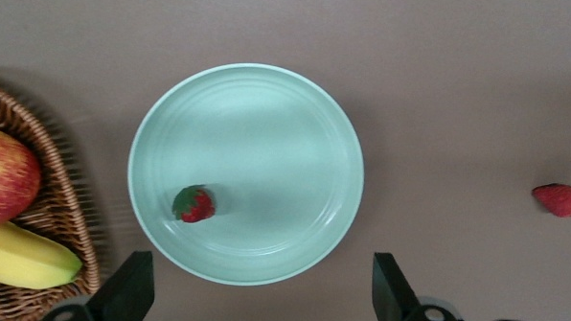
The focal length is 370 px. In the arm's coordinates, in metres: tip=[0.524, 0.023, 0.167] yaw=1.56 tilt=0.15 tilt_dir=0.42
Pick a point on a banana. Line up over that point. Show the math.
Banana: pixel (21, 259)
Where the gripper would land: (264, 147)
Gap right in the picture ≈ -0.193 m
Gap up in the picture ≈ -0.069 m
Picture right, in the arm's axes = (cos(yaw), sin(yaw)) = (cos(1.56), sin(1.56)) = (0.011, 1.000)
Picture up, in the arm's axes = (-sin(yaw), cos(yaw)) = (-1.000, 0.011)
Move = gap right × picture right + gap up × picture up = -0.193 × (0.011, 1.000) + (-0.069) × (-1.000, 0.011) = (0.067, -0.194) m
New position = tip + move = (0.524, 0.023) + (0.067, -0.194) = (0.591, -0.171) m
Distance to move = √(0.067² + (-0.194)²) = 0.205 m
Lined up before the move (within 0.02 m)? 0.205 ≥ 0.02, so no
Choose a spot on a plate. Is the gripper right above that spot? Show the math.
Plate: pixel (247, 173)
Where the gripper would land: (264, 147)
Gap right in the picture ≈ -0.016 m
Gap up in the picture ≈ -0.023 m
Picture right, in the arm's axes = (cos(yaw), sin(yaw)) = (cos(1.56), sin(1.56)) = (0.011, 1.000)
Picture up, in the arm's axes = (-sin(yaw), cos(yaw)) = (-1.000, 0.011)
Move = gap right × picture right + gap up × picture up = -0.016 × (0.011, 1.000) + (-0.023) × (-1.000, 0.011) = (0.023, -0.016) m
New position = tip + move = (0.524, 0.023) + (0.023, -0.016) = (0.547, 0.007) m
Distance to move = √(0.023² + (-0.016)²) = 0.028 m
Lined up (within 0.02 m)? 0.028 ≥ 0.02, so no
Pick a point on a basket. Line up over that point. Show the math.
Basket: pixel (60, 213)
Where the gripper would land: (264, 147)
Gap right in the picture ≈ -0.177 m
Gap up in the picture ≈ -0.047 m
Picture right, in the arm's axes = (cos(yaw), sin(yaw)) = (cos(1.56), sin(1.56)) = (0.011, 1.000)
Picture up, in the arm's axes = (-sin(yaw), cos(yaw)) = (-1.000, 0.011)
Move = gap right × picture right + gap up × picture up = -0.177 × (0.011, 1.000) + (-0.047) × (-1.000, 0.011) = (0.045, -0.178) m
New position = tip + move = (0.524, 0.023) + (0.045, -0.178) = (0.569, -0.155) m
Distance to move = √(0.045² + (-0.178)²) = 0.184 m
Lined up before the move (within 0.02 m)? 0.184 ≥ 0.02, so no
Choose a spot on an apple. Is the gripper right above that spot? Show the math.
Apple: pixel (3, 176)
Where the gripper would land: (264, 147)
Gap right in the picture ≈ -0.185 m
Gap up in the picture ≈ 0.004 m
Picture right, in the arm's axes = (cos(yaw), sin(yaw)) = (cos(1.56), sin(1.56)) = (0.011, 1.000)
Picture up, in the arm's axes = (-sin(yaw), cos(yaw)) = (-1.000, 0.011)
Move = gap right × picture right + gap up × picture up = -0.185 × (0.011, 1.000) + 0.004 × (-1.000, 0.011) = (-0.006, -0.185) m
New position = tip + move = (0.524, 0.023) + (-0.006, -0.185) = (0.518, -0.162) m
Distance to move = √((-0.006)² + (-0.185)²) = 0.185 m
Lined up (within 0.02 m)? 0.185 ≥ 0.02, so no
